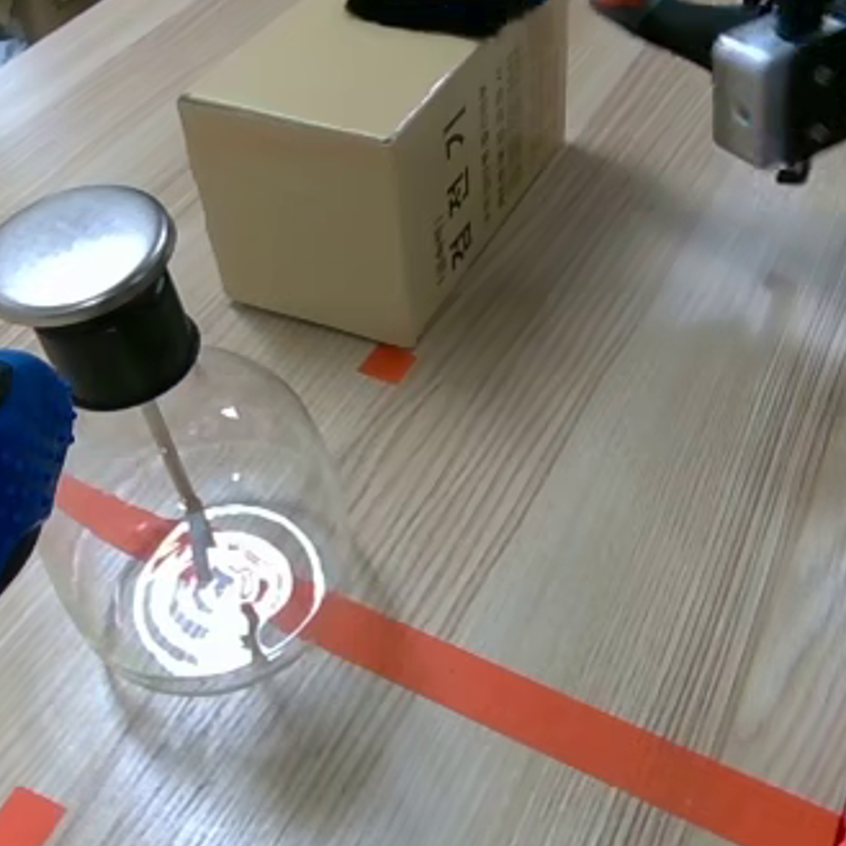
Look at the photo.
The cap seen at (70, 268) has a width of 4 centimetres.
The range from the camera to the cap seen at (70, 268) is 24 centimetres.
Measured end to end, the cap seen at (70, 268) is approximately 6 centimetres.
